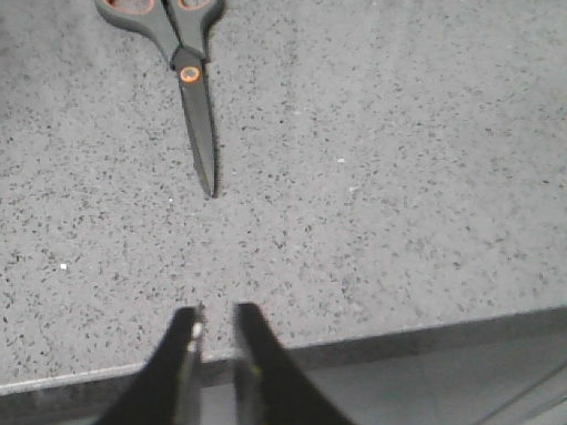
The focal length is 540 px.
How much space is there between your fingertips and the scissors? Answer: 25.7 cm
